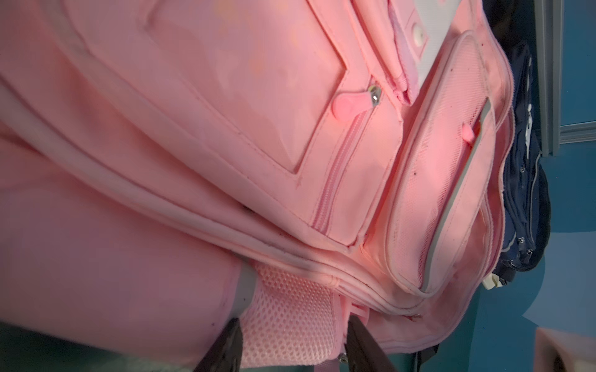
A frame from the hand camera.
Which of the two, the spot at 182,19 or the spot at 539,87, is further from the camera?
the spot at 539,87
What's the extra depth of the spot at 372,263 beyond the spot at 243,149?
approx. 6.1 centimetres
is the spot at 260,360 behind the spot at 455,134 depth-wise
no
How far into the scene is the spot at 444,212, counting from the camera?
approx. 17.5 centimetres
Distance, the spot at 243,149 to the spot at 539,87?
approx. 64.4 centimetres
